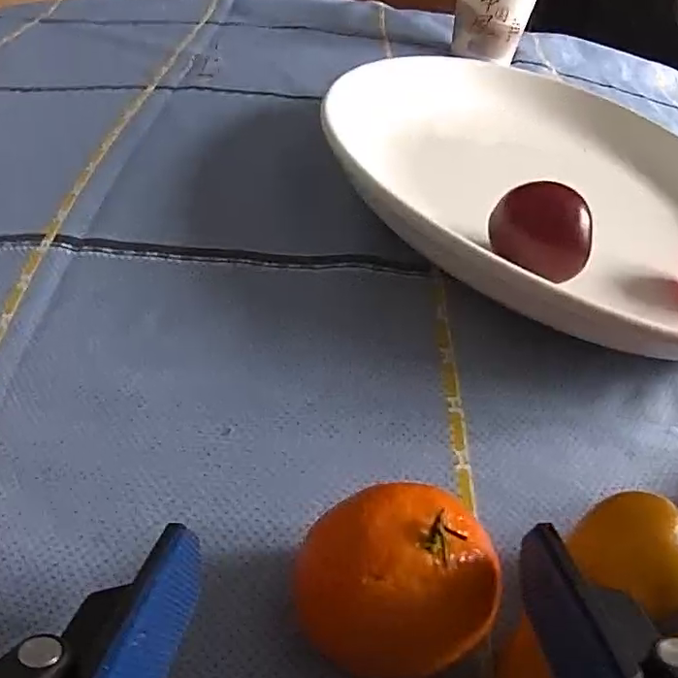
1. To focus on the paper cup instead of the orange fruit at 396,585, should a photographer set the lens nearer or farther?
Farther
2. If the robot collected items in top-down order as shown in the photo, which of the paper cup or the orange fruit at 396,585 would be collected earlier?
The paper cup
